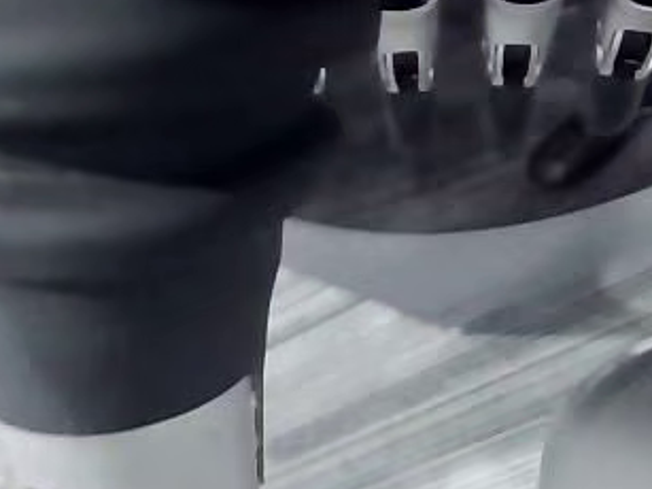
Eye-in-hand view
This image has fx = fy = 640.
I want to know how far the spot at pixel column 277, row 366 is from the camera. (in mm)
763mm.
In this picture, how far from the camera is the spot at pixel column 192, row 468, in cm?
8.0cm.
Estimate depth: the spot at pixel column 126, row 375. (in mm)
63mm.
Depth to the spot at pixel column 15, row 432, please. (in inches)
2.9in.
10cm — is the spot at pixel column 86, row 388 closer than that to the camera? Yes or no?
Yes.
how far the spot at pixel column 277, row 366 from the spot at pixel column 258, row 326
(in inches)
27.9in.
